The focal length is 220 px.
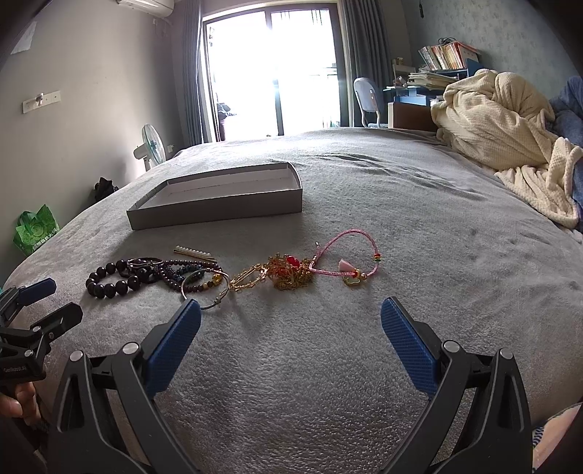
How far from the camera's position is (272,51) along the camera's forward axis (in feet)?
6.878

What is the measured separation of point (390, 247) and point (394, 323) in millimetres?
160

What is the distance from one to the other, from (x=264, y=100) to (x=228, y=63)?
774 millimetres

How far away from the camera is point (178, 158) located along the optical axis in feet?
3.049

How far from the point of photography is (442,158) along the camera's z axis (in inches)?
27.30

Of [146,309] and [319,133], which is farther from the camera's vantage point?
[319,133]

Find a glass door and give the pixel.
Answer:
(273,70)

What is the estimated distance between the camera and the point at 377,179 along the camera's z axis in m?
0.436

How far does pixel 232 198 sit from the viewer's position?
30.8cm

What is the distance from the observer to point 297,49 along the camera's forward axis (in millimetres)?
2035

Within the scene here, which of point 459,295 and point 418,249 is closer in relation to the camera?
point 459,295

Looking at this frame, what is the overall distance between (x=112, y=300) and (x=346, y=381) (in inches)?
8.57

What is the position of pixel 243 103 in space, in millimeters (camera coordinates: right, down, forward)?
(-615, -1866, 2627)

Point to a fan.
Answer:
(151, 146)

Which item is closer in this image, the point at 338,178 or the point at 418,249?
the point at 418,249

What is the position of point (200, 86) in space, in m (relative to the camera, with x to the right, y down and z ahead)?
(-1.045, -1.800, 2.045)

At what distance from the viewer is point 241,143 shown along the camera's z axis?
1.016 meters

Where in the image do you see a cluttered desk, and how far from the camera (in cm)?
(412,95), 129.7 cm

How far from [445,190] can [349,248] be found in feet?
1.092

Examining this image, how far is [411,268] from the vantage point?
0.202 metres

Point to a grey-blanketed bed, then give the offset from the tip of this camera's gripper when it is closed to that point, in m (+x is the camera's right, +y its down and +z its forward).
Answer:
(364,204), offset (0.117, -0.091, 0.206)
